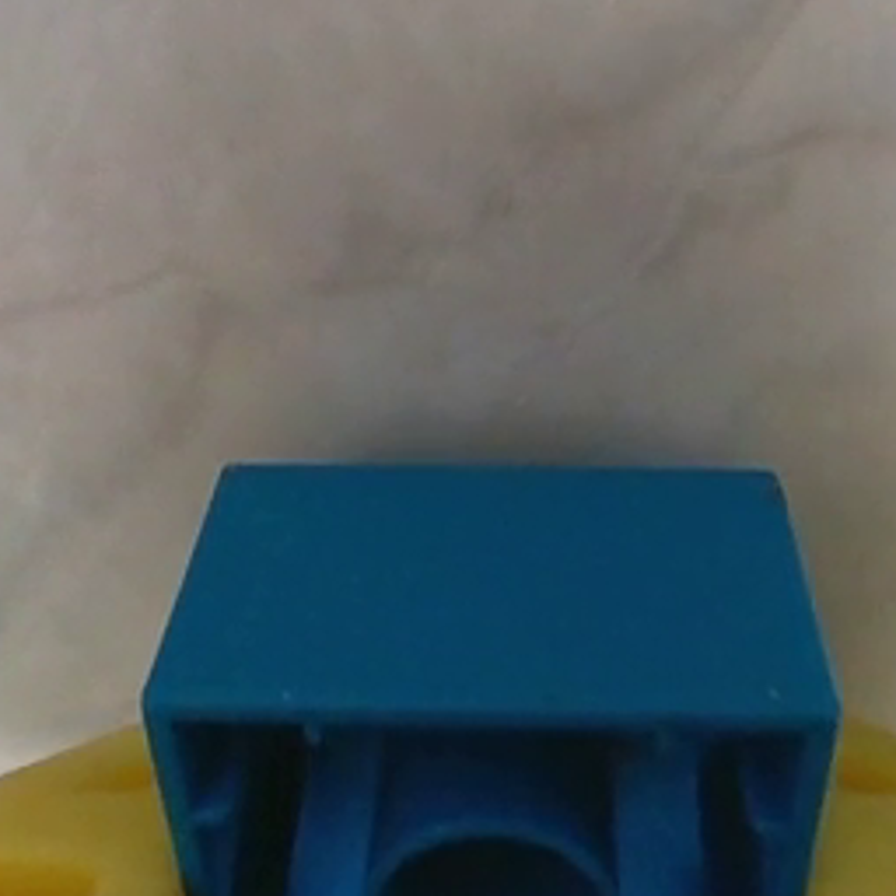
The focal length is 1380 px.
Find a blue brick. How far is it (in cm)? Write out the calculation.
Pixel: (495, 719)
Edges: (162, 784), (824, 784)
Size in pixels = 824 − 162 = 662 px
Real size ≈ 3.2 cm
Depth = focal length × real size / size in pixels = 1380 × 3.2 / 662 = 6.7 cm
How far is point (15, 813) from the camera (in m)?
0.074
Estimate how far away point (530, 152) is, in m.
0.076
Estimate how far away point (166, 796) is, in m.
0.067
